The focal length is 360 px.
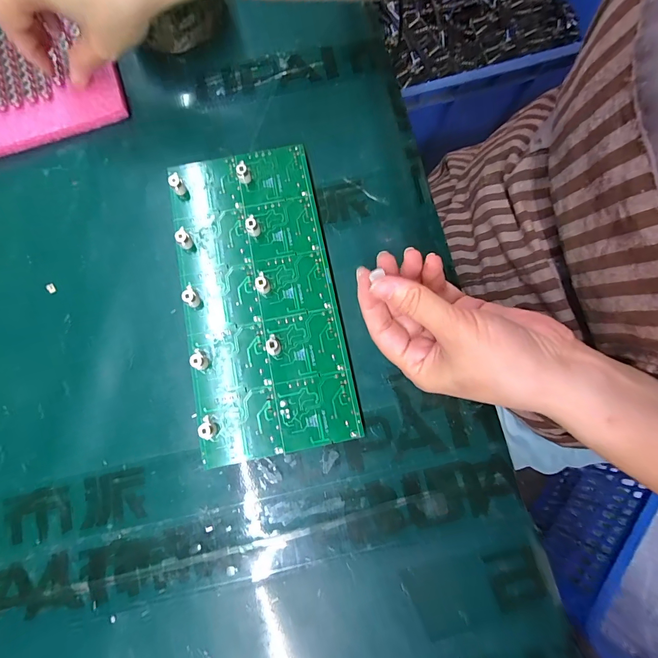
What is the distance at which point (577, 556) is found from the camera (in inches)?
27.82

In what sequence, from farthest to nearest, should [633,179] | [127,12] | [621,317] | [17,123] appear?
[17,123] > [127,12] > [621,317] > [633,179]

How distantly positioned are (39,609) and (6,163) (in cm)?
33.6

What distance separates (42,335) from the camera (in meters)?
0.267

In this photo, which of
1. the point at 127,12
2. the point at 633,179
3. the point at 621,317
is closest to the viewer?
the point at 633,179

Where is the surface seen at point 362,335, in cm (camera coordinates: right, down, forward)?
(2.5, 0.5, 26.6)

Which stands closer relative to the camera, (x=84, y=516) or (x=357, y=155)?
(x=84, y=516)

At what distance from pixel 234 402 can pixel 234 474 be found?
48mm

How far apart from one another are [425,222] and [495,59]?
0.844m

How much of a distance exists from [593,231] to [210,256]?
0.254m

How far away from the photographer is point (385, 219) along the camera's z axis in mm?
283

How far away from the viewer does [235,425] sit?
0.242m

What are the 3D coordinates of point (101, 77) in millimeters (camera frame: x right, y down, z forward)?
(-189, -209, 299)

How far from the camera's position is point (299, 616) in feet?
0.738

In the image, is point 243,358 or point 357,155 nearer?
point 243,358

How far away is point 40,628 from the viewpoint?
0.737ft

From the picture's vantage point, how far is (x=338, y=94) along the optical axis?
1.024 feet

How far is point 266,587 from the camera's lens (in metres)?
0.230

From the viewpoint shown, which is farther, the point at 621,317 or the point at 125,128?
the point at 125,128

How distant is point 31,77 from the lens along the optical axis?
295 mm

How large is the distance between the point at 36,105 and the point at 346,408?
1.147 ft

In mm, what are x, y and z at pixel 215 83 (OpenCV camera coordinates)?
(-99, -215, 316)

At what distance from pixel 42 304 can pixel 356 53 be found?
0.332 m
